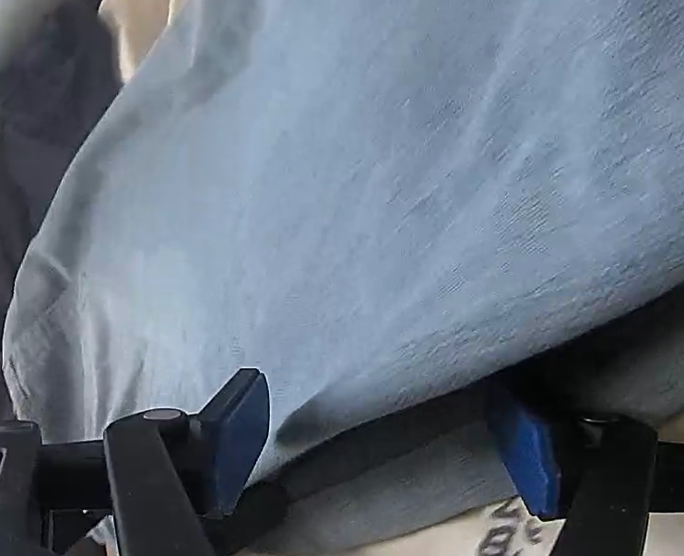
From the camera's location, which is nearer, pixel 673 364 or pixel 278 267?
pixel 673 364

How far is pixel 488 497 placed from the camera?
0.539 ft

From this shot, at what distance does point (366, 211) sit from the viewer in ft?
0.701

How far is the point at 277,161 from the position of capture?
0.886 feet

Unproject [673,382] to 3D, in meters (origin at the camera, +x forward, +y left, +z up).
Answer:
(0.121, -0.064, -0.021)

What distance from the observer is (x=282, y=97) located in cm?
27.0

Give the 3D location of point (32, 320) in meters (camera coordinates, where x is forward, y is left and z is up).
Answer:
(0.552, 0.269, -0.040)

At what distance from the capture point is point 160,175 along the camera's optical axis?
0.396m

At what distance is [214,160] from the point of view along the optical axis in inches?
13.16

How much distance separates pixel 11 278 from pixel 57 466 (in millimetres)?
617

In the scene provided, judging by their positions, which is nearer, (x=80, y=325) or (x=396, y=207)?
(x=396, y=207)

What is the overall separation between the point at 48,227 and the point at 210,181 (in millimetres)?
234

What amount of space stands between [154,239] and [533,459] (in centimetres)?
34.3

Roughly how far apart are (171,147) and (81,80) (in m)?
0.123

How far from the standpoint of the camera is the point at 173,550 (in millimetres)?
69

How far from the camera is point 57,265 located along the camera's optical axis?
526 millimetres

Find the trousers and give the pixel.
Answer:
[580, 15]

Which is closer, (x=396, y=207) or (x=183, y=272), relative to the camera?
(x=396, y=207)
